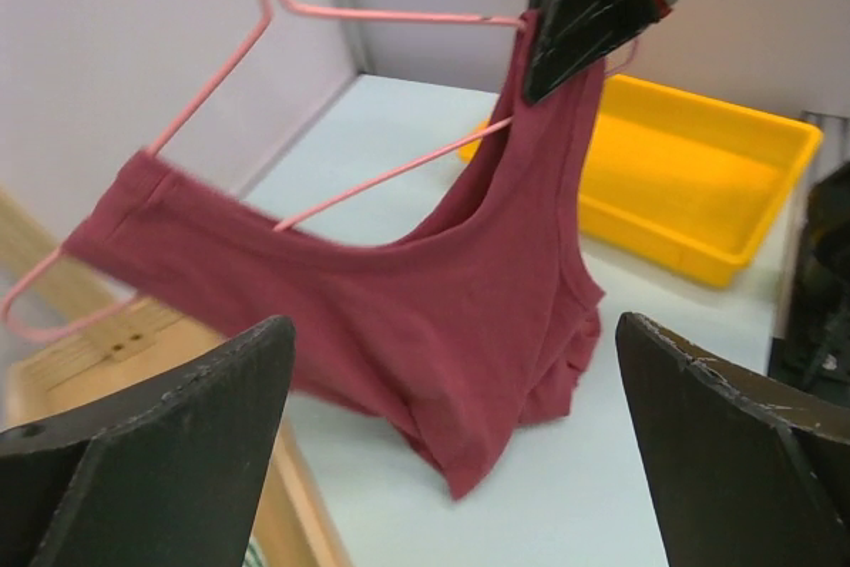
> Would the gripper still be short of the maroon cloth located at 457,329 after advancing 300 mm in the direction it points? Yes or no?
No.
